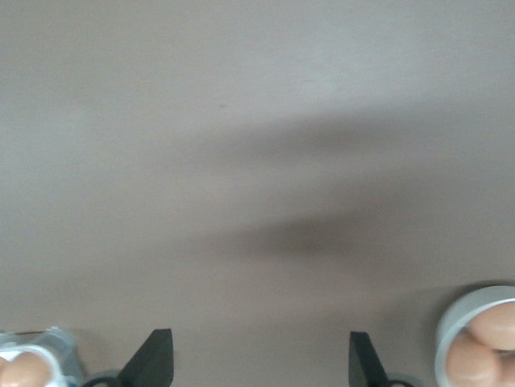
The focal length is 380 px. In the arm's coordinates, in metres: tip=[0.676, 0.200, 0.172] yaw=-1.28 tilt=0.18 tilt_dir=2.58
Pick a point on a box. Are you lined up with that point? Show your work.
Box: pixel (60, 348)
Going straight down, the gripper lands at: (300, 231)
Gap right in the image ≈ -0.248 m
Gap up in the image ≈ -0.129 m
Image right, in the arm's axes = (cos(yaw), sin(yaw)) = (cos(-1.28), sin(-1.28)) = (0.287, -0.958)
Image up, in the arm's axes = (-sin(yaw), cos(yaw)) = (0.958, 0.287)
Move = gap right · image right + gap up · image up = -0.248 · (0.287, -0.958) + (-0.129) · (0.958, 0.287) = (-0.195, 0.201) m
Goal = tip + move = (0.676, 0.200) + (-0.195, 0.201) = (0.481, 0.401) m
Length of the move = √((-0.195)² + 0.201²) = 0.280 m
Lined up (within 0.02 m)? 0.280 ≥ 0.02, so no
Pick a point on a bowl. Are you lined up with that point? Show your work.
Bowl: pixel (461, 315)
Going straight down, the gripper lands at: (300, 231)
Gap right in the image ≈ 0.132 m
Gap up in the image ≈ -0.058 m
Image right, in the arm's axes = (cos(yaw), sin(yaw)) = (cos(-1.28), sin(-1.28)) = (0.287, -0.958)
Image up, in the arm's axes = (-sin(yaw), cos(yaw)) = (0.958, 0.287)
Move = gap right · image right + gap up · image up = 0.132 · (0.287, -0.958) + (-0.058) · (0.958, 0.287) = (-0.018, -0.143) m
Goal = tip + move = (0.676, 0.200) + (-0.018, -0.143) = (0.658, 0.057) m
Length of the move = √((-0.018)² + (-0.143)²) = 0.144 m
Lined up (within 0.02 m)? 0.144 ≥ 0.02, so no
